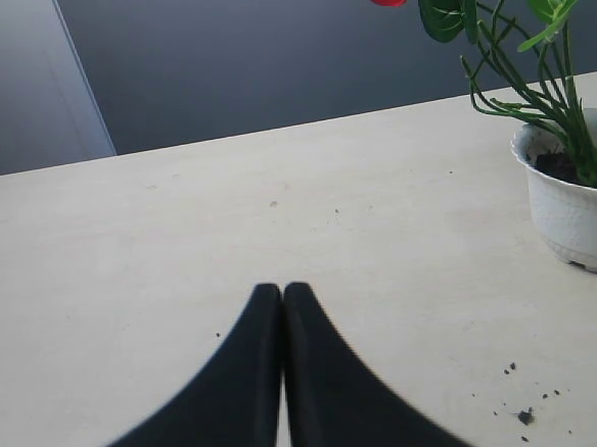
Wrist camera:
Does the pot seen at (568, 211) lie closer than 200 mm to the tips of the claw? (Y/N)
N
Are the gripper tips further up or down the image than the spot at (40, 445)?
up
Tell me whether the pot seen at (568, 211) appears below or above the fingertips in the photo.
above
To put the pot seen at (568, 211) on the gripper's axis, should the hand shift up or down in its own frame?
down
